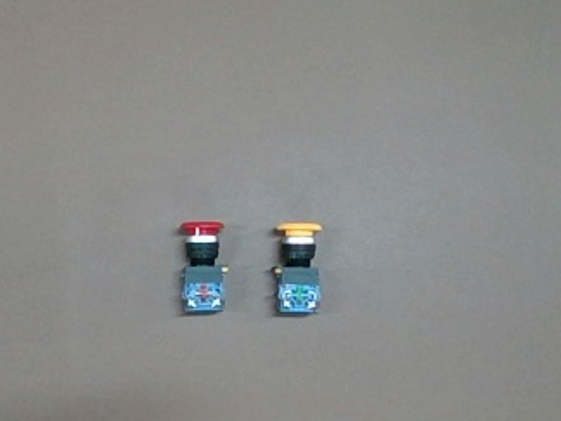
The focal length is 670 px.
How far is point (397, 411) from where the picture was taken? No need to be exact.
Answer: approximately 23 inches
For point (11, 356) and point (496, 61), whose distance to the camera is larger?
Answer: point (496, 61)
Tell me the distance between the camera and point (213, 243). No need to be exact.
Answer: approximately 22 inches
In this picture, how far from the camera is point (23, 97)? No need to be exact.
Answer: approximately 23 inches
Is the separation between point (445, 103) and the camera under 20 inches?
Answer: no
If I'm looking through this camera, how far away is point (267, 75)? No need to be exact.
Answer: approximately 24 inches
Report the point-to-point distance between point (23, 97) and point (267, 75). No need to be exact.
Answer: approximately 9 inches
